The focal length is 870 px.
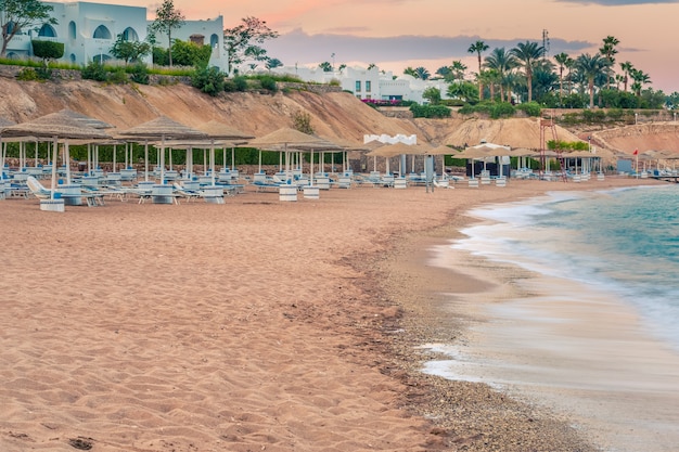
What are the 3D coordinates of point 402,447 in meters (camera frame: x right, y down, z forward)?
(0.39, 1.36, 5.35)

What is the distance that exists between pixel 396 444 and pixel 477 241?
1509cm

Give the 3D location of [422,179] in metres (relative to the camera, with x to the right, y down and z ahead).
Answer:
(4.45, -2.50, 46.75)

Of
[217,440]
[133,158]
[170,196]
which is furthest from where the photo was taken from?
[133,158]

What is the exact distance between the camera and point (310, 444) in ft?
17.4

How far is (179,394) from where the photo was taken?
5.95m

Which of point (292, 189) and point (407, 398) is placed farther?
point (292, 189)

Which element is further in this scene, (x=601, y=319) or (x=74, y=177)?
(x=74, y=177)

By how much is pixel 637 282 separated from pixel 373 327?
7711 millimetres

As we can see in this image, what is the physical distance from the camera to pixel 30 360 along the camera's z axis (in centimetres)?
628

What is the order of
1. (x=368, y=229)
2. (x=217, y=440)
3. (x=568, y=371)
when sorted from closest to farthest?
(x=217, y=440), (x=568, y=371), (x=368, y=229)

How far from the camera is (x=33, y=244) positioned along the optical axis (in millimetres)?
13445

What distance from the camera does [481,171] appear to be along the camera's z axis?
6241 cm

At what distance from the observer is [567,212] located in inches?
1329

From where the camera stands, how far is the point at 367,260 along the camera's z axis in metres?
14.8

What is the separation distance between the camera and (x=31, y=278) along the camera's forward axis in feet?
33.1

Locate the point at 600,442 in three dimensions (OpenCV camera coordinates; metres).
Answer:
(1.66, 1.38, 5.56)

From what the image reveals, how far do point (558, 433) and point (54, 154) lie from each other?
19.2 m

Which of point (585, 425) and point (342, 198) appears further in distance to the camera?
point (342, 198)

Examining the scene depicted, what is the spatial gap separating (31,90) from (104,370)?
190 ft

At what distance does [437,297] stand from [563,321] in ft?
6.06

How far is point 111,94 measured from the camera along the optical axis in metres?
64.9

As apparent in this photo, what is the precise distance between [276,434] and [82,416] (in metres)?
1.16
